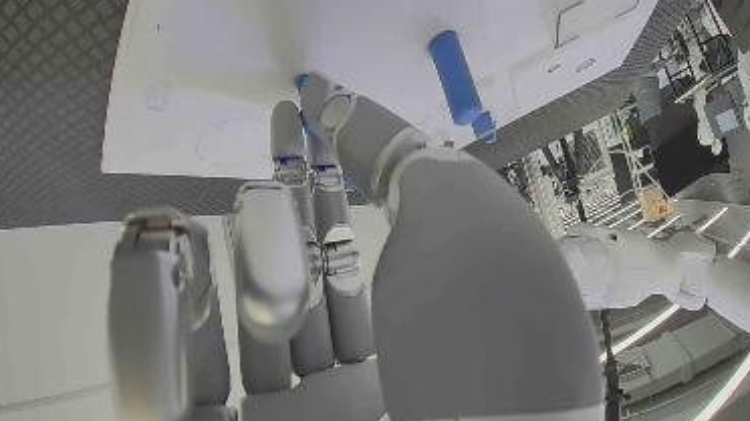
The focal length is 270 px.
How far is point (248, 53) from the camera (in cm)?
11.3
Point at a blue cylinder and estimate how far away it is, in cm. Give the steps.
Pixel: (444, 49)
Edges: (441, 35), (471, 122)
Size in the image = sqrt((471 - 441)^2 + (122 - 35)^2) = 92 px
Physical size ≈ 4.2 cm
Depth = focal length * physical size / size in the image = 270 * 4.2 / 92 = 12.3 cm
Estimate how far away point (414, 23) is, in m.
0.131
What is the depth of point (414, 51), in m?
0.152
